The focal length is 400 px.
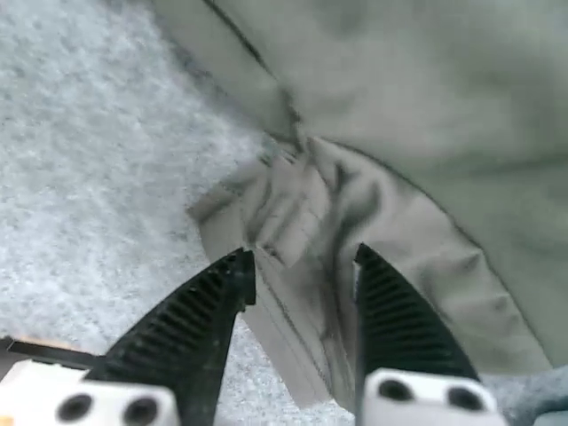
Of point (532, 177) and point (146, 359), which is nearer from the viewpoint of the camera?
point (146, 359)

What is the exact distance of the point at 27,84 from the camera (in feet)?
0.421

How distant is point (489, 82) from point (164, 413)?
0.116 meters

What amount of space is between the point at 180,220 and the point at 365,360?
9.1cm

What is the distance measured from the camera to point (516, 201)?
13.0 centimetres

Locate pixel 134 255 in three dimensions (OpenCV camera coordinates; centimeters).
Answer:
(-5.8, 1.9, 16.1)

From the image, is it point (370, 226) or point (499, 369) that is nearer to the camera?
point (370, 226)

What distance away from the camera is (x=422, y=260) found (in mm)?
141

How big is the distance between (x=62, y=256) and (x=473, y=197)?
155 mm

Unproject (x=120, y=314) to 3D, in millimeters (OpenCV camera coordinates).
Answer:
(-70, 47, 180)

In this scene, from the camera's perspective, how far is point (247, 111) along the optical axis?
12.7 cm

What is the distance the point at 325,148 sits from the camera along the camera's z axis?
0.413 ft

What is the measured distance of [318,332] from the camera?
0.172m

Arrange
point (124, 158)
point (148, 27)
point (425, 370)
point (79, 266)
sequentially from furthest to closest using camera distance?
point (79, 266) > point (124, 158) > point (148, 27) > point (425, 370)

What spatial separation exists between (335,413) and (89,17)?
0.200 metres

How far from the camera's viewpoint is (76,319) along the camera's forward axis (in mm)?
183

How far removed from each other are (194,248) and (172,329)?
0.065 metres

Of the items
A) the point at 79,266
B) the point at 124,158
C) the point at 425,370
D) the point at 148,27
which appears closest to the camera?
the point at 425,370

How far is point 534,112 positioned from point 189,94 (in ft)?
0.336

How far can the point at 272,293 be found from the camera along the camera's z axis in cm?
16.0

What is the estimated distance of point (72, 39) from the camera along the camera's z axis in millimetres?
120

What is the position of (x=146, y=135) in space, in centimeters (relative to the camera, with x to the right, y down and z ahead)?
(-4.4, -2.4, 13.4)

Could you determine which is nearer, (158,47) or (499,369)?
(158,47)
